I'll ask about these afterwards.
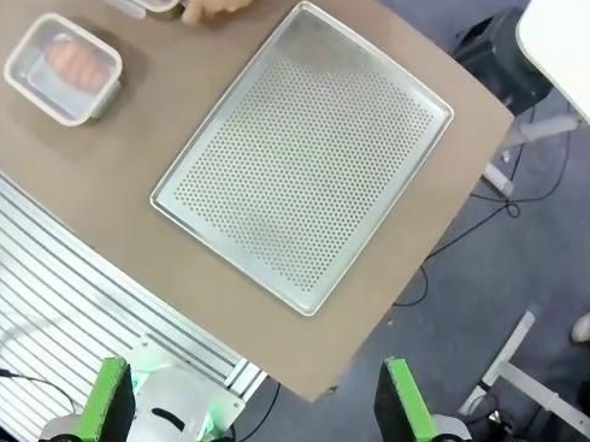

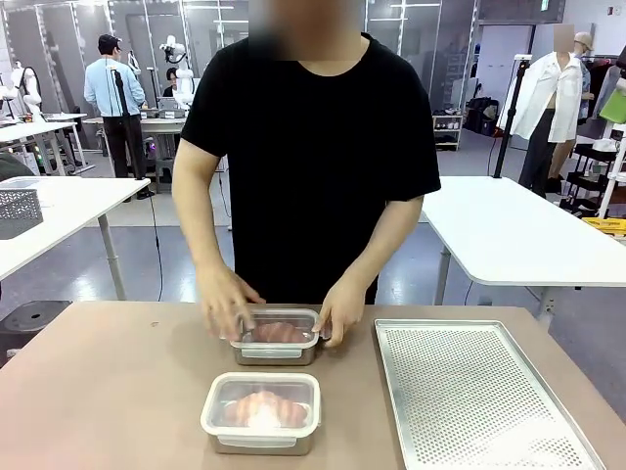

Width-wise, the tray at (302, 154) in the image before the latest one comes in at 30.7 cm.
